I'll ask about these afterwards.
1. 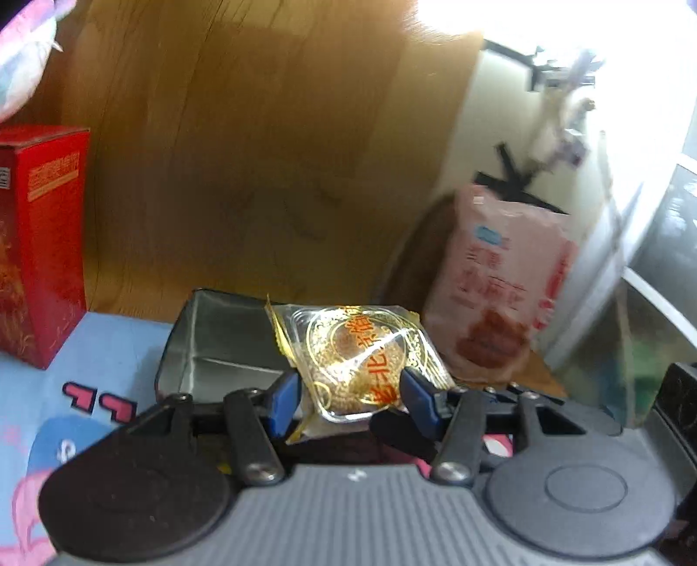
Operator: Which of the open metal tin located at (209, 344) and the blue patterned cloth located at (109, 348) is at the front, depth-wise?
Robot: the open metal tin
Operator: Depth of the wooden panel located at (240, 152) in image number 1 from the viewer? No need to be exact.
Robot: 263 mm
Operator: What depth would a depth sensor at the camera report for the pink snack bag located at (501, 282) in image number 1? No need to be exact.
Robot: 358 mm
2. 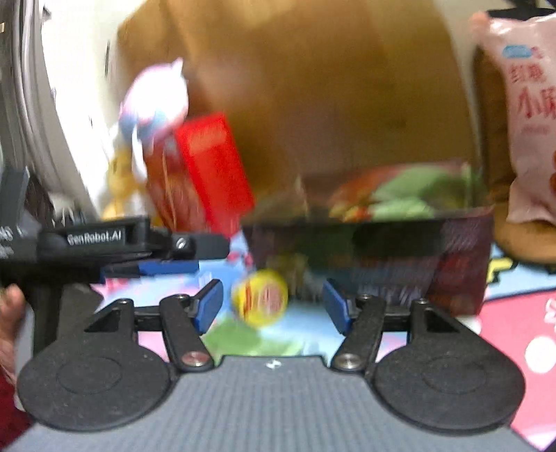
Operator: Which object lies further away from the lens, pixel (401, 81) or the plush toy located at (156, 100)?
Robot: the plush toy located at (156, 100)
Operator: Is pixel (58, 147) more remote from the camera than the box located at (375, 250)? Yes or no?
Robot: yes
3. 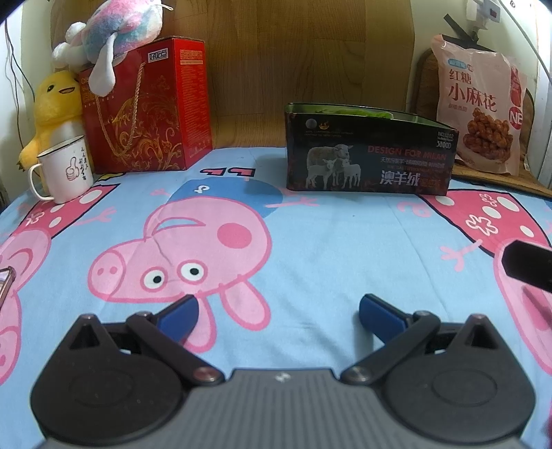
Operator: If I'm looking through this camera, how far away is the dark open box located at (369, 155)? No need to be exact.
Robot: 245 mm
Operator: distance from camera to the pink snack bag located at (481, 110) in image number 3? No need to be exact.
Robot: 293 mm
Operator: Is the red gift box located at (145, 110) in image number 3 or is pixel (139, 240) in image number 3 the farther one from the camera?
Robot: the red gift box located at (145, 110) in image number 3
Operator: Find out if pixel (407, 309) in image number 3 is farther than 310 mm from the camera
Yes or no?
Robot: no
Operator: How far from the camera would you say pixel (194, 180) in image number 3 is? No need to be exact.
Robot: 298 mm
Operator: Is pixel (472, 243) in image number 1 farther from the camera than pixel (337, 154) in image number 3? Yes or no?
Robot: yes
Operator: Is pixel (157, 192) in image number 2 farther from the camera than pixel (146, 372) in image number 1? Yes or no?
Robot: yes
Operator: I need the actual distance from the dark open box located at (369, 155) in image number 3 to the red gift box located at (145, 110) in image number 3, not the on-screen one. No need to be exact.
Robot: 302 mm
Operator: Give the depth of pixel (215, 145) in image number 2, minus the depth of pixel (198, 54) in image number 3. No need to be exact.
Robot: 99 mm
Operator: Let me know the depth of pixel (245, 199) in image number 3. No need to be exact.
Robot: 255 mm
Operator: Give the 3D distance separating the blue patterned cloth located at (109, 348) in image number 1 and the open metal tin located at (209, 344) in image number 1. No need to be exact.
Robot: 142 mm
